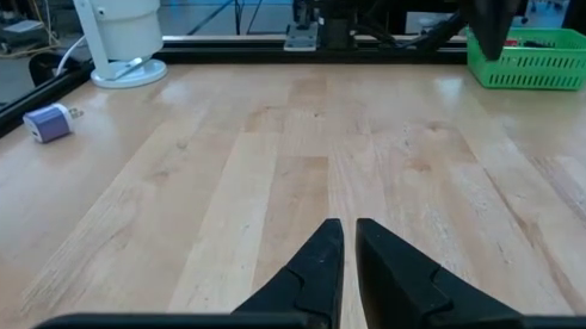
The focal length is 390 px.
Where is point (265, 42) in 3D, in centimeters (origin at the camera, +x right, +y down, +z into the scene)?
(-4.4, -20.1, 63.6)

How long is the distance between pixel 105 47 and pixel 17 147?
6.97 inches

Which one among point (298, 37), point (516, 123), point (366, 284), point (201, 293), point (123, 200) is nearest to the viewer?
point (366, 284)

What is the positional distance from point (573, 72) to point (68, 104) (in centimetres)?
63.6

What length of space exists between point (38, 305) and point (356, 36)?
1.775 ft

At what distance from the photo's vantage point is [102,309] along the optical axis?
0.750ft

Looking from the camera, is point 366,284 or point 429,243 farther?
point 429,243

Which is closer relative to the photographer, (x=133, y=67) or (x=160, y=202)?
(x=160, y=202)

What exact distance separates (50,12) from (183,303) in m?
4.425

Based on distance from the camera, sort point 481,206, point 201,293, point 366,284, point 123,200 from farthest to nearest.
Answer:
point 123,200 > point 481,206 > point 201,293 > point 366,284

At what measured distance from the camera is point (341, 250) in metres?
0.086

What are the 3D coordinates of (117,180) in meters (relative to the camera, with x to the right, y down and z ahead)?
(-0.153, 0.014, 0.343)

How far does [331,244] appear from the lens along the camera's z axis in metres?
0.085

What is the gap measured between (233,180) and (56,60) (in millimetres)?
395

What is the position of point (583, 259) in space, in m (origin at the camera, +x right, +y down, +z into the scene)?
(0.192, 0.063, 0.245)

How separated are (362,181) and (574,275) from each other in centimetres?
16.2

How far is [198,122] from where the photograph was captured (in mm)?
440

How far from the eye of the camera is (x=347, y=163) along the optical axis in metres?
0.354

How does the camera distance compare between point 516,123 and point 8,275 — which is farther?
point 516,123

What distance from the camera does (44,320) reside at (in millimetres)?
224

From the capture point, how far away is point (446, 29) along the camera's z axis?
57.3cm

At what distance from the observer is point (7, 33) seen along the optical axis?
11.113 ft

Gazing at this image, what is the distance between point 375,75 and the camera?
0.549 metres
